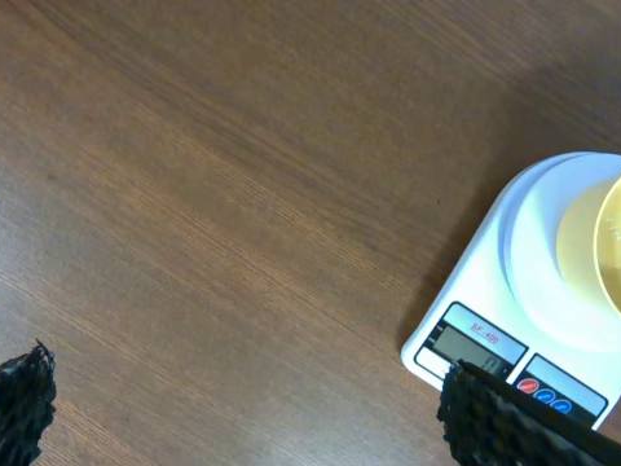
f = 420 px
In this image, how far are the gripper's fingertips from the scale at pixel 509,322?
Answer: 11.2 inches.
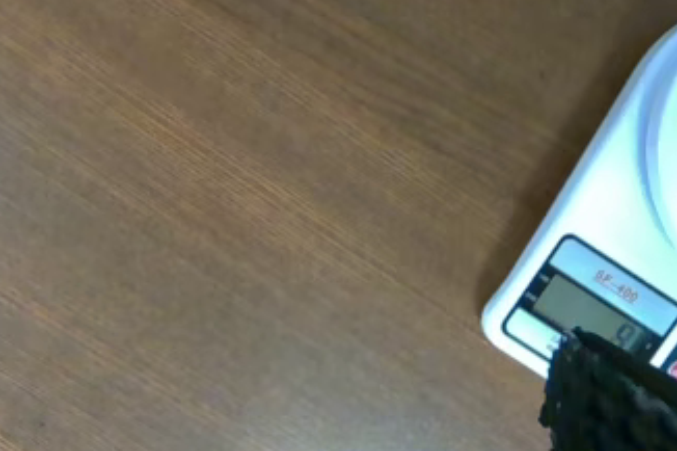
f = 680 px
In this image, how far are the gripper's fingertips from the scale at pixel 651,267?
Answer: 11.2 inches.
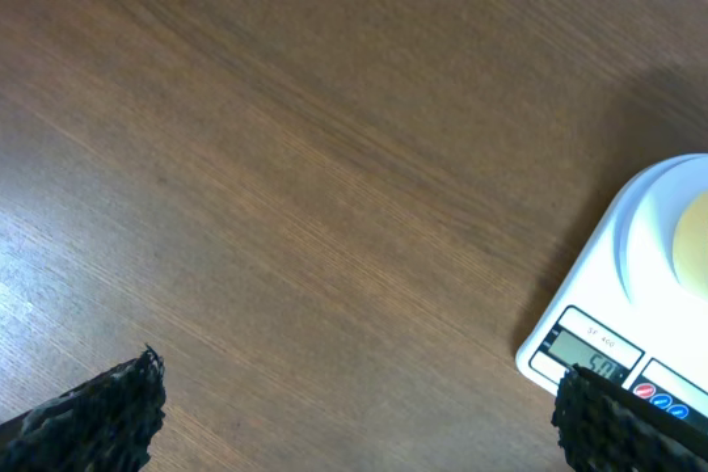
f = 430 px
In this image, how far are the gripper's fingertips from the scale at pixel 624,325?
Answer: 11.2 inches.
